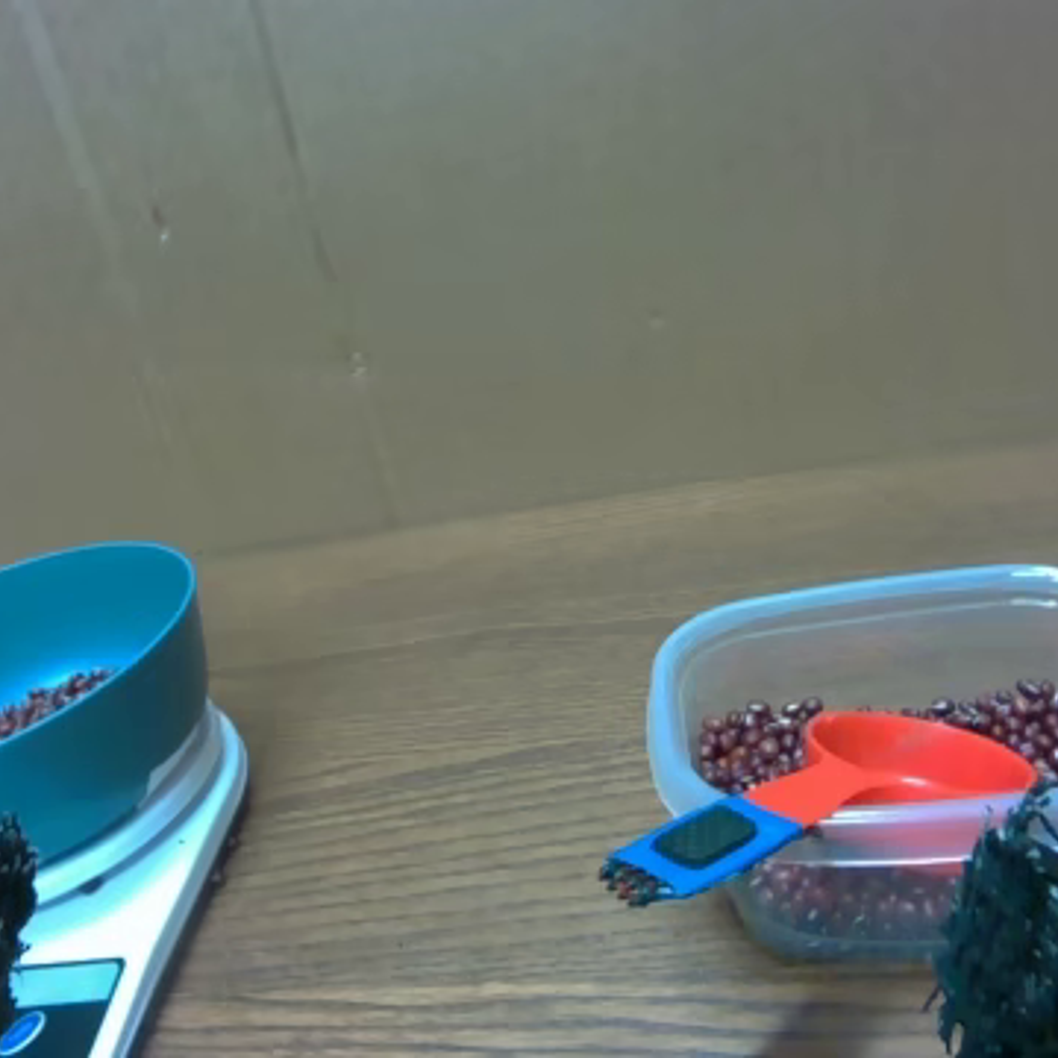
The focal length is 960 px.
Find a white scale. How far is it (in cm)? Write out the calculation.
Pixel: (119, 894)
Endpoints: (65, 859), (188, 921)
Size in pixels = √((188 - 65)² + (921 - 859)²) = 138 px
Real size ≈ 5.1 cm
Depth = focal length × real size / size in pixels = 960 × 5.1 / 138 = 35.5 cm
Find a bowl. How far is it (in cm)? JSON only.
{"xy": [86, 606], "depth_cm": 44.5}
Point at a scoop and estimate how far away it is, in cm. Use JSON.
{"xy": [891, 759], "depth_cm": 28.2}
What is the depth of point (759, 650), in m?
0.34
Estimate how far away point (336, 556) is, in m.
0.64
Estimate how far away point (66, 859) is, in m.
0.34
